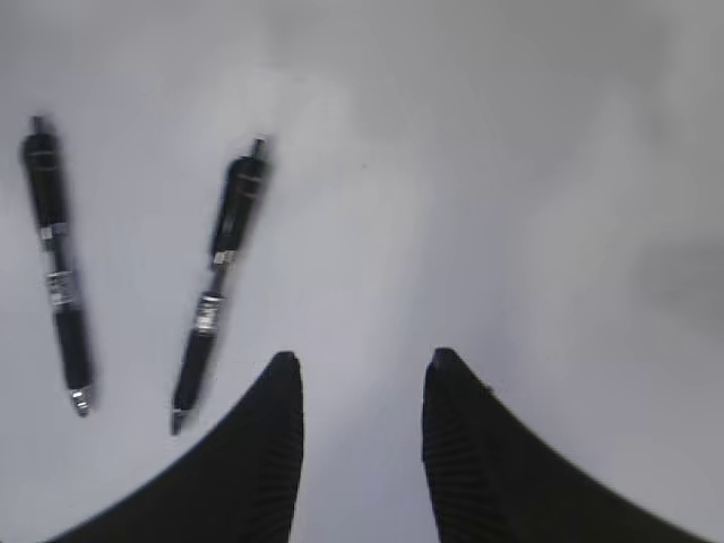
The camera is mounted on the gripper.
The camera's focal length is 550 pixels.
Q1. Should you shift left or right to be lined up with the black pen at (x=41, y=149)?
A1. Left, as far as I can tell.

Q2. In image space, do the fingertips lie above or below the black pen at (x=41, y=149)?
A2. The fingertips appear below the black pen at (x=41, y=149) in the picture.

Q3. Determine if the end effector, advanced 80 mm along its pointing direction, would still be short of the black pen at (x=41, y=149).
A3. yep

